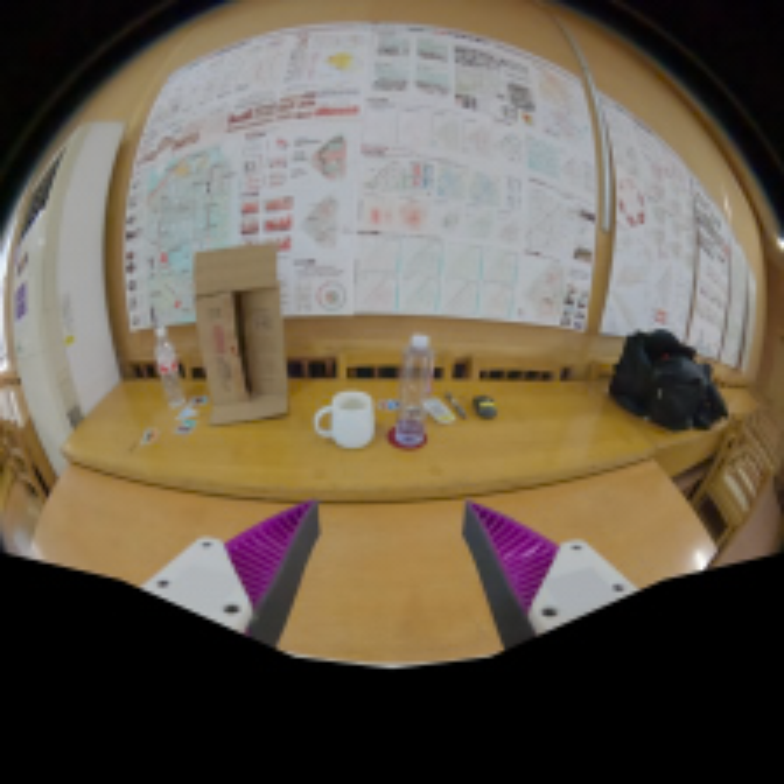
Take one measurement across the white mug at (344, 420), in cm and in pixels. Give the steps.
Actual size: about 11.0 cm
Opposite edges: (344, 393), (344, 446)
Apparent size = 446 - 393 = 53 px
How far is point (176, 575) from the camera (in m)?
0.066
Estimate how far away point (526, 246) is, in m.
0.811
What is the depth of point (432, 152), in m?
0.663
